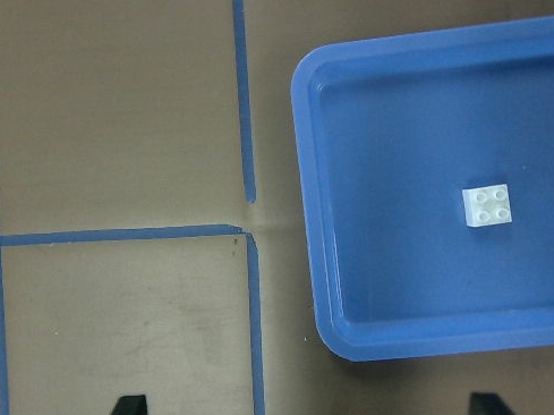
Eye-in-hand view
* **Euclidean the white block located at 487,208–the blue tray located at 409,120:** 10.1 centimetres.
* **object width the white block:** 3.6 centimetres.
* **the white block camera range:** 44.4 centimetres.
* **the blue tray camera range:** 46.7 centimetres.
